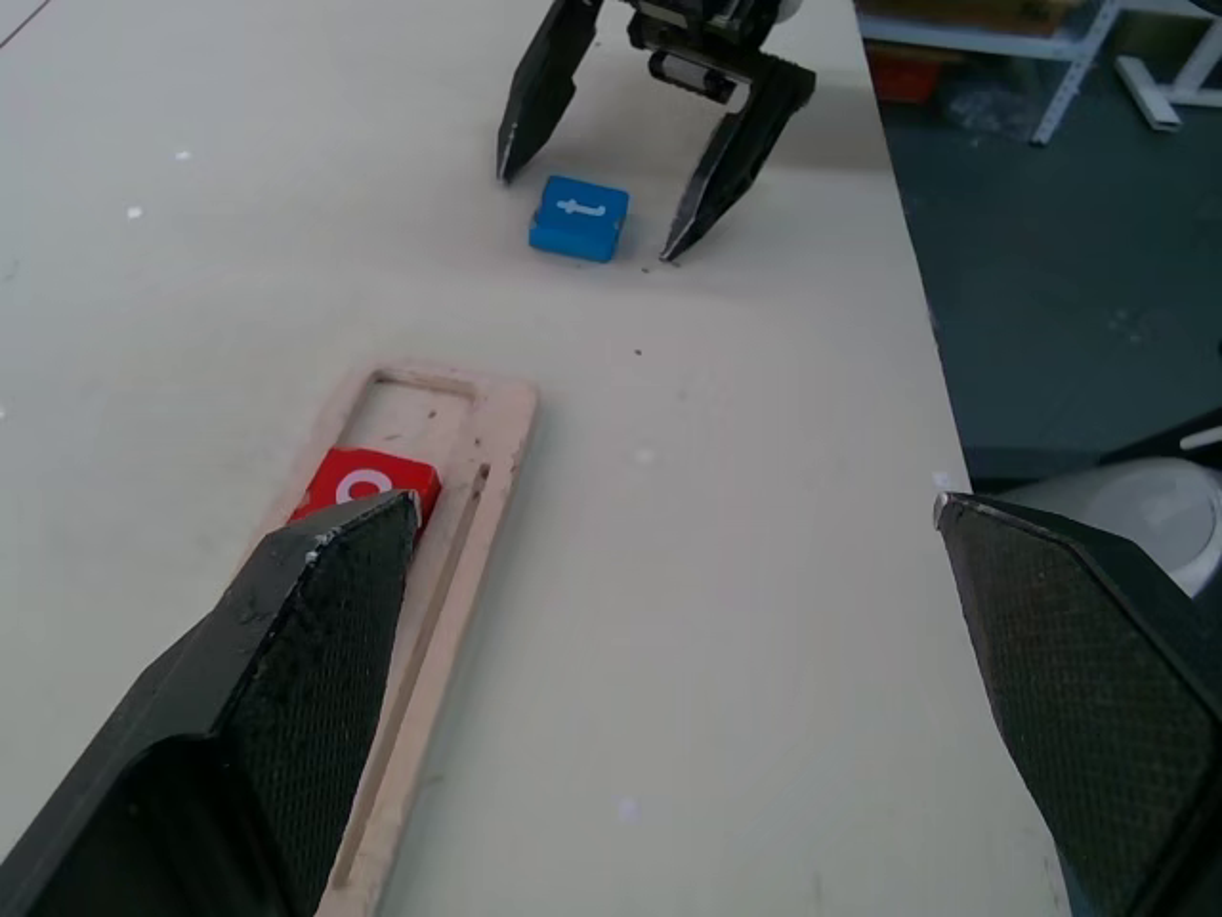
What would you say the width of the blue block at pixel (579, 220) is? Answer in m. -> 0.030 meters
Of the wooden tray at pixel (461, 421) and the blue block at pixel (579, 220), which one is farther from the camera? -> the blue block
